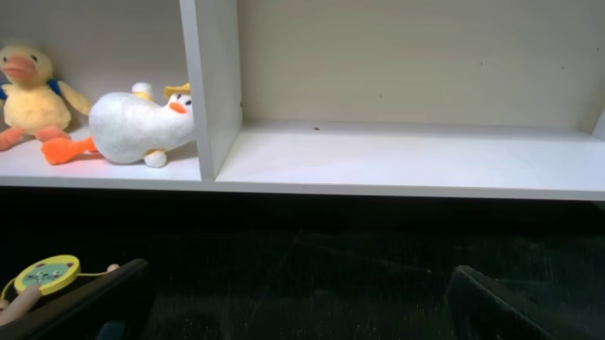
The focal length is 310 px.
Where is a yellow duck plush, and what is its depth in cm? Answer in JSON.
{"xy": [28, 90], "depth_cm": 36.9}
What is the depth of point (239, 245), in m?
0.36
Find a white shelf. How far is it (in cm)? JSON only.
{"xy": [397, 156], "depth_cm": 38.4}
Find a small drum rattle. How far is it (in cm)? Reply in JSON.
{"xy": [43, 277], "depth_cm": 29.1}
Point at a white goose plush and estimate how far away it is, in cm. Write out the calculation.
Pixel: (143, 125)
Opposite edges: (117, 162), (119, 93)
Size in pixels = sqrt((119 - 117)^2 + (162 - 93)^2) = 69 px
True size ≈ 7.4 cm
Depth = focal length * true size / size in pixels = 310 * 7.4 / 69 = 33.2 cm
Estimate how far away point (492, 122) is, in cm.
49.0
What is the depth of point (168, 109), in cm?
32.7
